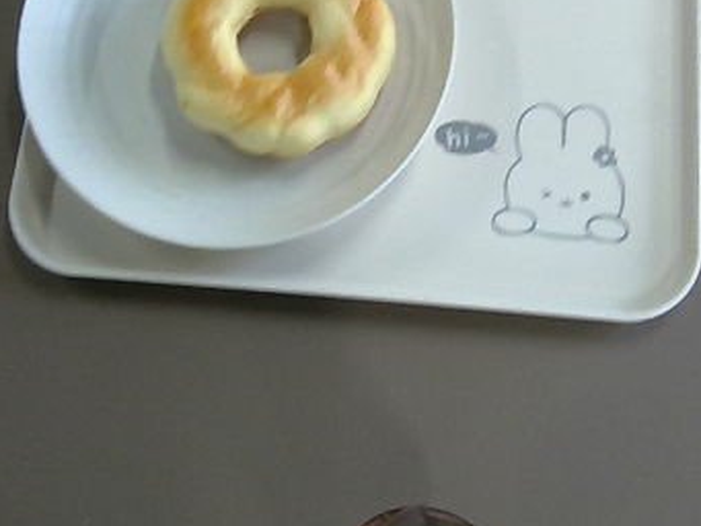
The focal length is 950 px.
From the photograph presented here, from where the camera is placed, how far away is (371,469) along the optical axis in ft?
1.348

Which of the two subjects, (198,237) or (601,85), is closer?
(198,237)

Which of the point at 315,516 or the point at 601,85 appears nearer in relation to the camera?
the point at 315,516

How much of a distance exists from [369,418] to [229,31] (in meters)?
0.182

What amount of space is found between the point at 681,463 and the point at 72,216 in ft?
0.940

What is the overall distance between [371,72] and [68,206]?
152 mm

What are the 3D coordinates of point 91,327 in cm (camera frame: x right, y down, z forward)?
(-11.6, 2.9, 42.8)

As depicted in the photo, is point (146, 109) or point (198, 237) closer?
point (198, 237)

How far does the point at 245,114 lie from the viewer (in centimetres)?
41.0

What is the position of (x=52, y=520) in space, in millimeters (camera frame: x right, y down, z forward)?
(-126, 109, 413)

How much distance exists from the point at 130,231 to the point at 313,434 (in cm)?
12.3

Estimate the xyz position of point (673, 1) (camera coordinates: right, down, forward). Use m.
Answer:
(0.153, -0.124, 0.443)

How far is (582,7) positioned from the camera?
1.460 ft

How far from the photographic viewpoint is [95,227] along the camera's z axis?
434 millimetres

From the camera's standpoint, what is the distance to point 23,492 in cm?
41.5

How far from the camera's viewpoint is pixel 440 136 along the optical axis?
43.5 cm

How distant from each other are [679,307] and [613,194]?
57 millimetres

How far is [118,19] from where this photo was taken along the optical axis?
450 millimetres

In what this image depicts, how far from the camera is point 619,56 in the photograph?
43.9cm

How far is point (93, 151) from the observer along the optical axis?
43.2cm

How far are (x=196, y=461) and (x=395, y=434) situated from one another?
0.086 meters
